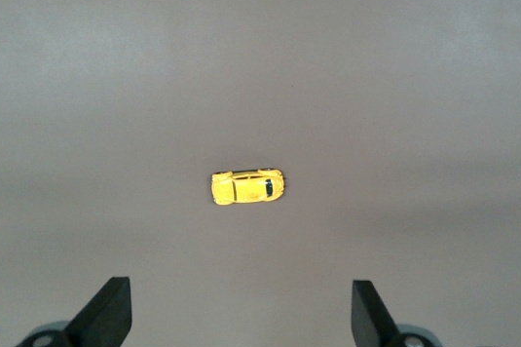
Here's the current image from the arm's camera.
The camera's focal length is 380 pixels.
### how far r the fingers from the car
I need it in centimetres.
36.9

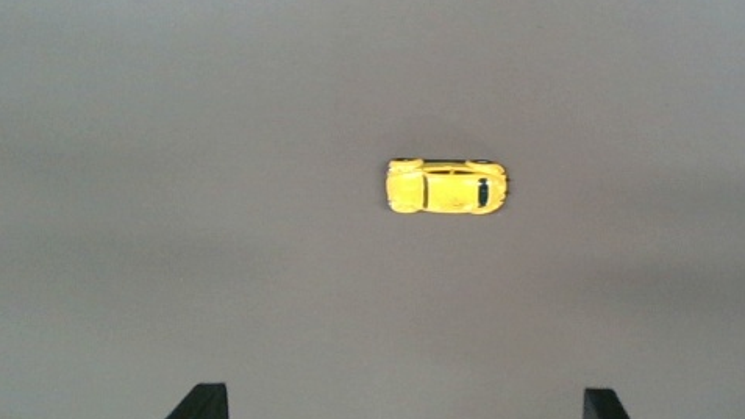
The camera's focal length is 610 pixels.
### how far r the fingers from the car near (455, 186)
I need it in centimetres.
35.6

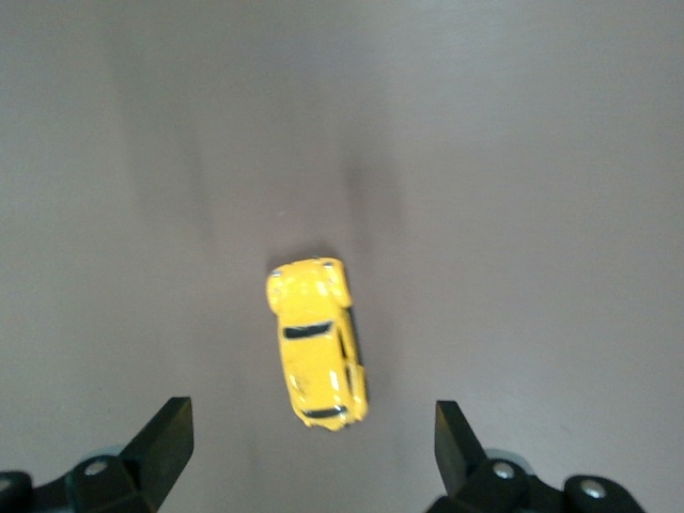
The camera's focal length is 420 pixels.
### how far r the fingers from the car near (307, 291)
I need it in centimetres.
8.1

